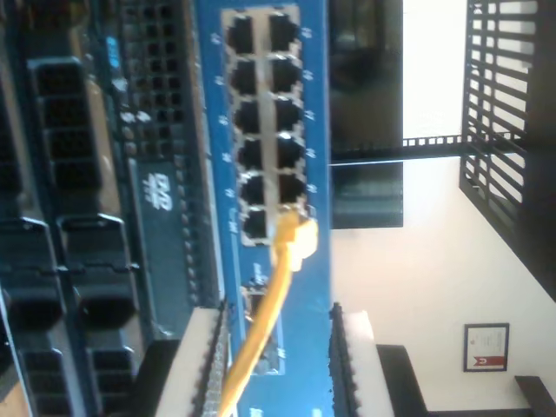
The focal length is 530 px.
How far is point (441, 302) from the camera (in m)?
2.894
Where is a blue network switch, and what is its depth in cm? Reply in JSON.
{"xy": [261, 48], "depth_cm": 18.4}
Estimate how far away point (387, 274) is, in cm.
283.4
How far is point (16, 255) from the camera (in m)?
0.203
